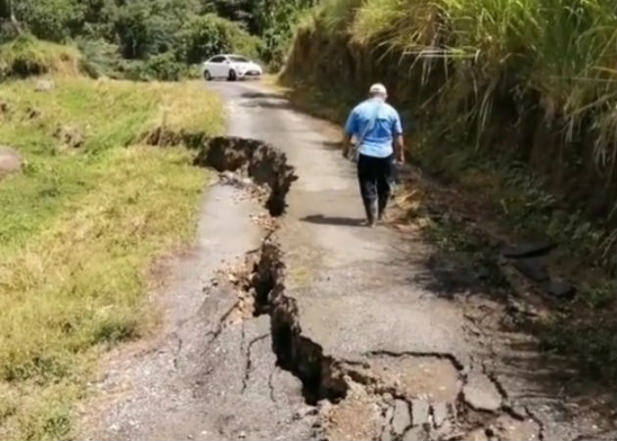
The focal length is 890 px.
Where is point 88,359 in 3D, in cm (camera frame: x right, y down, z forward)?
(-194, 122, 789)

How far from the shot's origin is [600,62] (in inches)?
273

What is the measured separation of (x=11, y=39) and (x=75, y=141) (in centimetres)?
1275

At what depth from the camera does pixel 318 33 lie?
23641mm

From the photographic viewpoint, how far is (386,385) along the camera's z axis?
240 inches

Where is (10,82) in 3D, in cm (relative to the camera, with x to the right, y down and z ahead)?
(-995, -459, 2988)

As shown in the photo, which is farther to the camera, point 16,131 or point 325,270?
point 16,131

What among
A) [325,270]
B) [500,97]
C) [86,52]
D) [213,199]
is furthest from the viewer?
[86,52]

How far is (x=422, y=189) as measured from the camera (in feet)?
36.0

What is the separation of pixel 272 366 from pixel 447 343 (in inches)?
59.2

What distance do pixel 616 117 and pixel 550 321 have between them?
1.61m

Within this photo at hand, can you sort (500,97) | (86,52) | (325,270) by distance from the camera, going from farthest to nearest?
(86,52) > (500,97) > (325,270)

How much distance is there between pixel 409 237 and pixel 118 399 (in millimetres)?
3624

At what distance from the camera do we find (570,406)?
5480 mm

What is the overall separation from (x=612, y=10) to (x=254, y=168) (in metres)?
9.59

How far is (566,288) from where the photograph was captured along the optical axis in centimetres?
729

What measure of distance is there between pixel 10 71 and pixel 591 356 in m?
28.7

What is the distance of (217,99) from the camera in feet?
77.9

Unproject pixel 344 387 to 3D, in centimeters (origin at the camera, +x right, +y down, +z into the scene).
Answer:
(25, 117, 628)

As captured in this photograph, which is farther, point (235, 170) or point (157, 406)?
point (235, 170)

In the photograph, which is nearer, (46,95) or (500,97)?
(500,97)

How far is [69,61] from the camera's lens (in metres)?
32.8

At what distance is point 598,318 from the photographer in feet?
21.9
